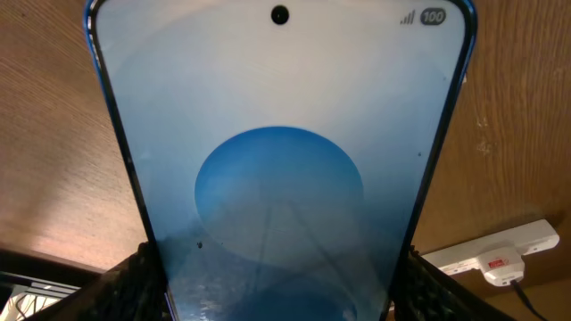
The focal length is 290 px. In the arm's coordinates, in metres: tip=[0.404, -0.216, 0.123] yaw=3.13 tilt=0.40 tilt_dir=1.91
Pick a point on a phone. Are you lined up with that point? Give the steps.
Phone: pixel (280, 98)
Going straight down, the gripper lands at: (283, 263)
Gap right in the picture: about 0.000 m
Gap up in the picture: about 0.056 m
Picture right, in the arm's axes = (cos(yaw), sin(yaw)) = (cos(3.13), sin(3.13)) = (-1.000, 0.012)
Picture up, in the arm's axes = (-sin(yaw), cos(yaw)) = (-0.012, -1.000)
Move = gap right * picture right + gap up * picture up = 0.000 * (-1.000, 0.012) + 0.056 * (-0.012, -1.000) = (-0.001, -0.056) m
New position = tip + move = (0.404, -0.216) + (-0.001, -0.056) = (0.403, -0.272) m
Distance to move = sqrt((-0.001)^2 + (-0.056)^2) = 0.056 m
Lined up (within 0.02 m)? 0.056 >= 0.02, so no
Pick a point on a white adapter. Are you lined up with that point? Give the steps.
White adapter: pixel (491, 253)
Going straight down, the gripper lands at: (283, 263)
Gap right in the picture: about 0.302 m
Gap up in the picture: about -0.282 m, after correcting for the viewing angle (in raw pixels, the point is above the landing spot)
Picture right, in the arm's axes = (cos(yaw), sin(yaw)) = (cos(3.13), sin(3.13)) = (-1.000, 0.012)
Picture up, in the arm's axes = (-sin(yaw), cos(yaw)) = (-0.012, -1.000)
Move = gap right * picture right + gap up * picture up = 0.302 * (-1.000, 0.012) + (-0.282) * (-0.012, -1.000) = (-0.299, 0.286) m
New position = tip + move = (0.404, -0.216) + (-0.299, 0.286) = (0.105, 0.070) m
Distance to move = sqrt((-0.299)^2 + 0.286^2) = 0.414 m
Lined up (within 0.02 m)? 0.414 >= 0.02, so no
